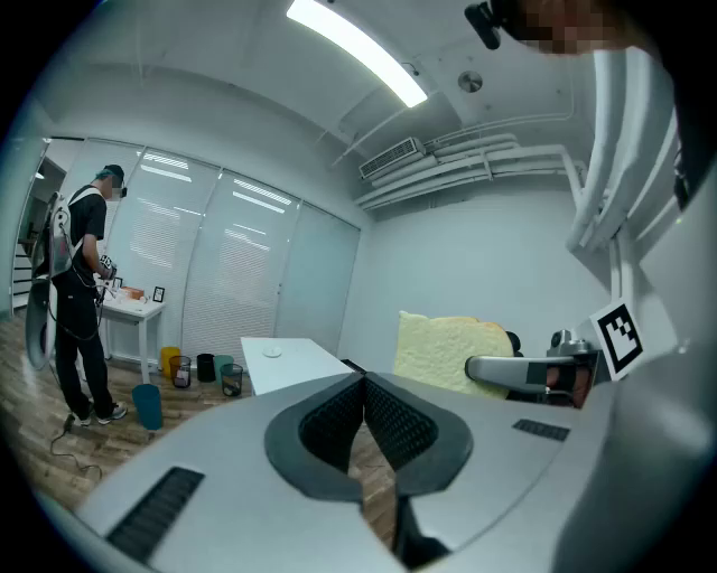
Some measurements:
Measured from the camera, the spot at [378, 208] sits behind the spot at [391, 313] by 0.56 metres.
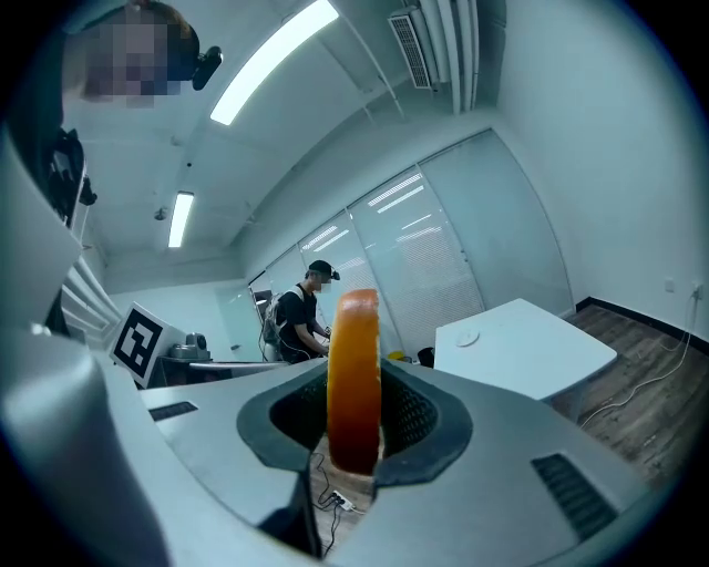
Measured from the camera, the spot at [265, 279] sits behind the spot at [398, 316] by 1.19 metres.
